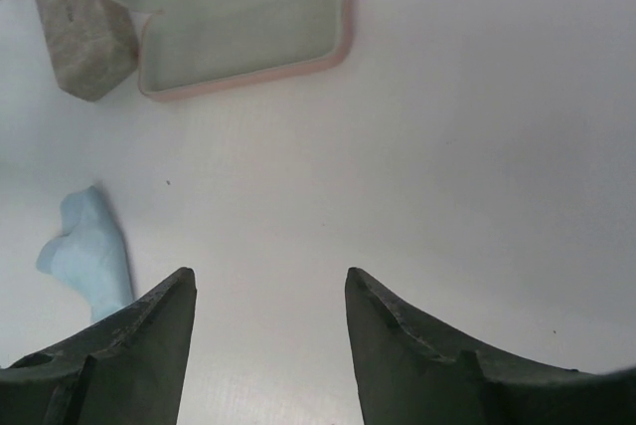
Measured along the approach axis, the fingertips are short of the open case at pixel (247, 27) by 8 inches.
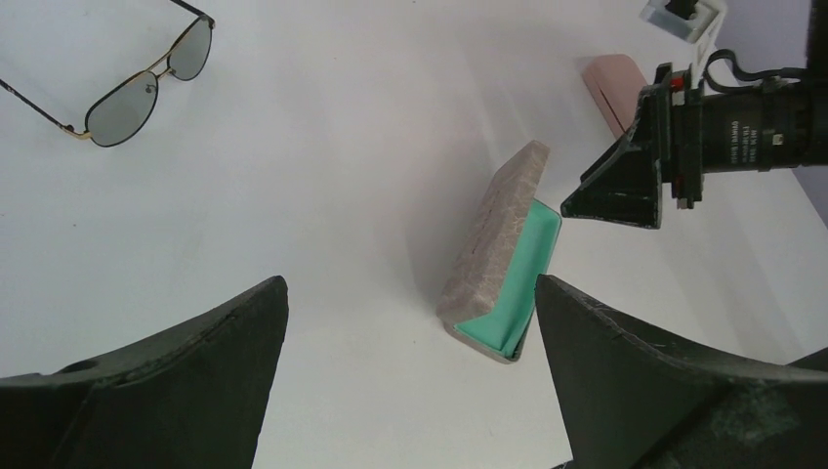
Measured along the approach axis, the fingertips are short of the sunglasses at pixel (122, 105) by 7 inches.
